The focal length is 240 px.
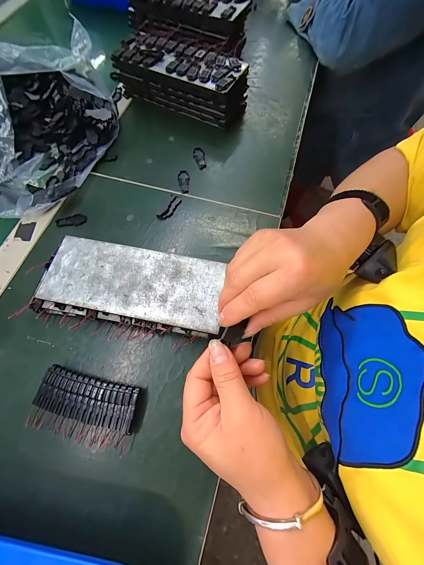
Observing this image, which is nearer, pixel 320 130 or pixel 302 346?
pixel 302 346

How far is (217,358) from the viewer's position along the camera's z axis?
7.42 inches

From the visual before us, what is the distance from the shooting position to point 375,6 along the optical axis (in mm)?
377

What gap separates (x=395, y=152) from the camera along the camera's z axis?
276 mm

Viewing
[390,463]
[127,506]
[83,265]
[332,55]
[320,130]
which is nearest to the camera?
[390,463]

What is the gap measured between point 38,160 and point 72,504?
429mm

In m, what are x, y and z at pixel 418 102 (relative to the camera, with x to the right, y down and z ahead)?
(0.518, -0.452, 0.611)

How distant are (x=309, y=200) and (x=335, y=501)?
3.666 ft

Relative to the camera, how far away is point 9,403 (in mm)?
241

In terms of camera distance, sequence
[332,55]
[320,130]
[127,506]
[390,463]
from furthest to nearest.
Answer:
[320,130]
[332,55]
[127,506]
[390,463]

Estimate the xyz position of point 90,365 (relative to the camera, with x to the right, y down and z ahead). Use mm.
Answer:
(-128, 87, 256)

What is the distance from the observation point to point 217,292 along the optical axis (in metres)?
0.257

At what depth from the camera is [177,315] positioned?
24.7cm

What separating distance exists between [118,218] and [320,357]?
0.302 m

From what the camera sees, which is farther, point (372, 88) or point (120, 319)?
point (372, 88)

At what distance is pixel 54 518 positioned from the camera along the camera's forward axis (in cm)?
20.6

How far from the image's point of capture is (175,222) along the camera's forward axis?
32.4 cm

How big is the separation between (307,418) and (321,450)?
0.138 ft

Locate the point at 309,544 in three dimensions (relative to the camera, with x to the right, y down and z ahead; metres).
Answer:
(0.068, 0.182, 0.169)

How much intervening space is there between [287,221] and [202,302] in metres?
0.918

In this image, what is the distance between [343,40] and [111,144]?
443 millimetres

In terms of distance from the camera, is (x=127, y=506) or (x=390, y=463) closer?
(x=390, y=463)

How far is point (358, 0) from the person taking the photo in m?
0.382
